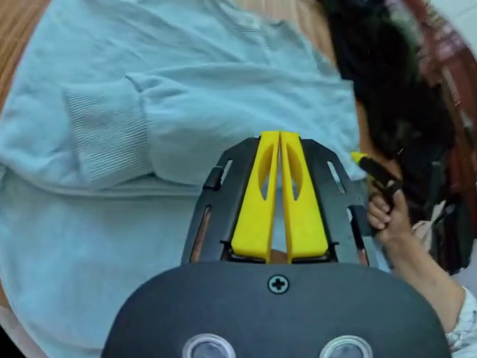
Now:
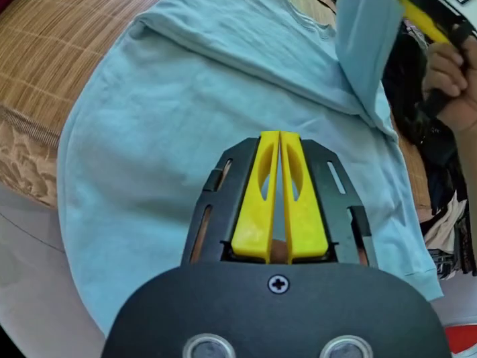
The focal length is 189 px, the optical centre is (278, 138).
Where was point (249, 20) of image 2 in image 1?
[132, 69]
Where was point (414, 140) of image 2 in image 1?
[392, 154]
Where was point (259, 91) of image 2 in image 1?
[150, 217]
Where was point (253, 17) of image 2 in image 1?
[141, 59]
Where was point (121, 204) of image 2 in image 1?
out of view
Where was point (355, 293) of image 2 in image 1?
on the gripper
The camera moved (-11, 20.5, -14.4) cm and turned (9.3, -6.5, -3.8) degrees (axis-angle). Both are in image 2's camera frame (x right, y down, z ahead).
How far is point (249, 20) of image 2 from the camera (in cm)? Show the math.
Same point in image 1: (132, 69)
Lens distortion: too large to triangulate
Estimated depth ~ 39.7 cm
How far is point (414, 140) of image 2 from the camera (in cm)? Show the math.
Same point in image 1: (392, 154)
Lens distortion: too large to triangulate
Estimated depth ~ 79.4 cm
